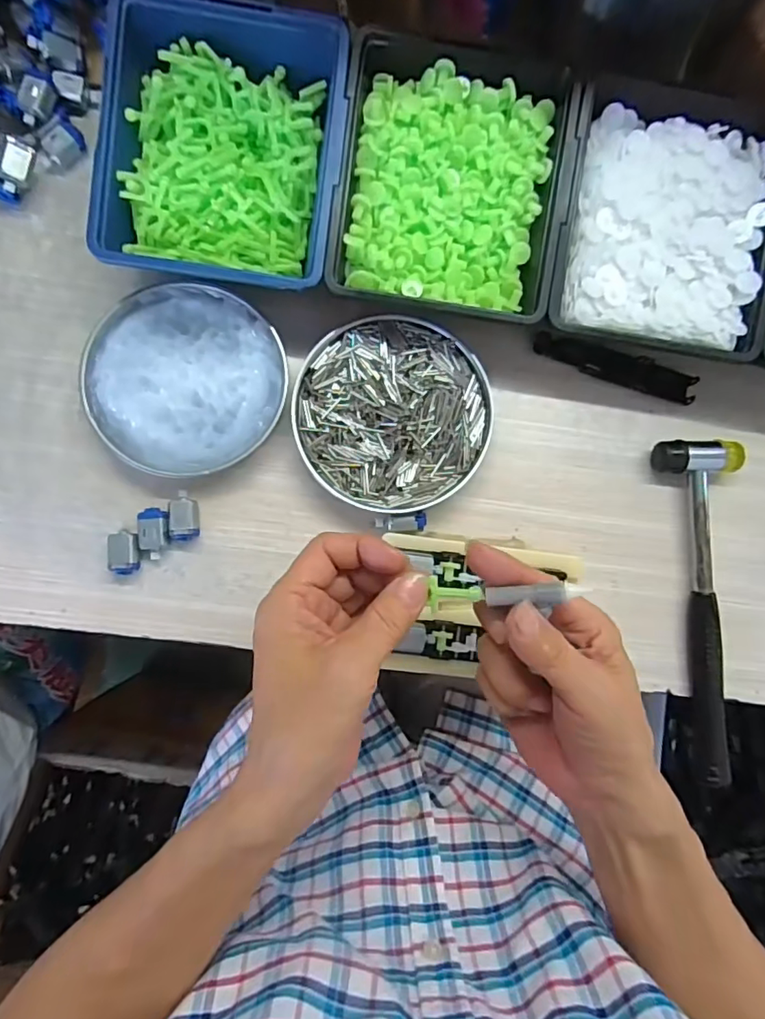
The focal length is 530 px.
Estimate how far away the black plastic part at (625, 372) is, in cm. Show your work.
Edge pixels: (532, 343), (694, 395)
Actual size ≈ 12.6 cm
Size in pixels = sqrt((694 - 532)^2 + (395 - 343)^2) = 170 px
Distance = focal length * actual size / size in pixels = 530 * 12.6 / 170 = 39.3 cm
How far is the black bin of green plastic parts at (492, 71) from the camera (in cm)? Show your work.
Edge pixels: (466, 46), (432, 309)
Actual size ≈ 17.5 cm
Size in pixels = sqrt((466 - 432)^2 + (309 - 46)^2) = 265 px
Distance = focal length * actual size / size in pixels = 530 * 17.5 / 265 = 35.0 cm
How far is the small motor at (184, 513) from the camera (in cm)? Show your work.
Edge pixels: (182, 490), (184, 542)
Actual size ≈ 3.5 cm
Size in pixels = sqrt((184 - 182)^2 + (542 - 490)^2) = 52 px
Distance = focal length * actual size / size in pixels = 530 * 3.5 / 52 = 35.7 cm
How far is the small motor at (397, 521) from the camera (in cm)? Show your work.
Edge pixels: (374, 525), (427, 521)
Actual size ≈ 3.7 cm
Size in pixels = sqrt((427 - 374)^2 + (525 - 521)^2) = 53 px
Distance = focal length * actual size / size in pixels = 530 * 3.7 / 53 = 37.0 cm
